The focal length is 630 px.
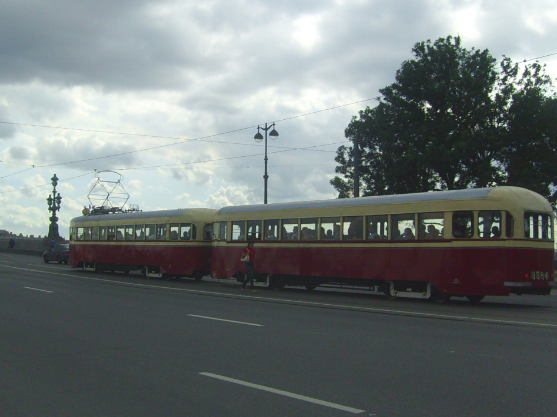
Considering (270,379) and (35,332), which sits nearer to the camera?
(270,379)

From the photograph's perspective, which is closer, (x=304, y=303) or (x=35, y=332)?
(x=35, y=332)

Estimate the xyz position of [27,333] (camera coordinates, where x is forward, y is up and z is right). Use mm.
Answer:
(10423, -2080, -4151)

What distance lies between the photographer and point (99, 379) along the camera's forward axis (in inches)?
280

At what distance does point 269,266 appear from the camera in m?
21.9

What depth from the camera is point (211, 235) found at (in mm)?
26635

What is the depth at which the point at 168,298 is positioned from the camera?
57.1ft

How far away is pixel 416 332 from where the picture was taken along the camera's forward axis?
10804 mm

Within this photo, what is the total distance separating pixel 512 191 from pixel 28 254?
5453cm

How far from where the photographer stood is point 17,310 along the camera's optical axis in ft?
45.0

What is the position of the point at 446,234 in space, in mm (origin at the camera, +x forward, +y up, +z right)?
(16684, -674, 4430)

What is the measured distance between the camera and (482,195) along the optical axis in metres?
16.2

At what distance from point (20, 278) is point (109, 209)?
11035 mm

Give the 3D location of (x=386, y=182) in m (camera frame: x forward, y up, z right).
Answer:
(38.91, 1.61, 6.66)

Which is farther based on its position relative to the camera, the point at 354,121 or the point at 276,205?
the point at 354,121

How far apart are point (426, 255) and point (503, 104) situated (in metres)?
24.3

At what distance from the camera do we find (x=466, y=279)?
1615 cm

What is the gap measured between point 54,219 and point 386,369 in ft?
192

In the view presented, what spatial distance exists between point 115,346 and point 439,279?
32.7ft

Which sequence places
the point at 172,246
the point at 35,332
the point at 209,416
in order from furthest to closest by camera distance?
1. the point at 172,246
2. the point at 35,332
3. the point at 209,416

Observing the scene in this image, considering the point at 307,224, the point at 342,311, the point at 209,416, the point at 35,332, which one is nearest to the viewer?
the point at 209,416

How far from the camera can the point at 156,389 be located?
260 inches

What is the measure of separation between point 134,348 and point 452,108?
32.8 meters
